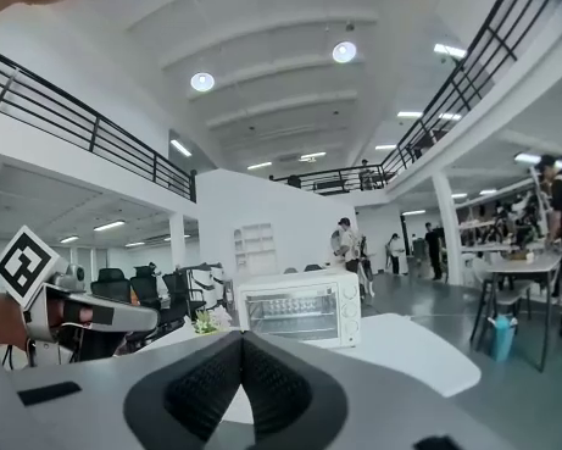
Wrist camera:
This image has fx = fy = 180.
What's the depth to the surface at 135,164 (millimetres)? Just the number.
2786

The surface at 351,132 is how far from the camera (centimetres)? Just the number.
725.0

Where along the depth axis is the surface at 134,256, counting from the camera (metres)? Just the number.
6.105

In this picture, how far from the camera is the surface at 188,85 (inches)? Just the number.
175.1

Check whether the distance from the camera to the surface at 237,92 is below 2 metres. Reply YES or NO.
NO.

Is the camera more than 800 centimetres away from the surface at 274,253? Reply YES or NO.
NO.

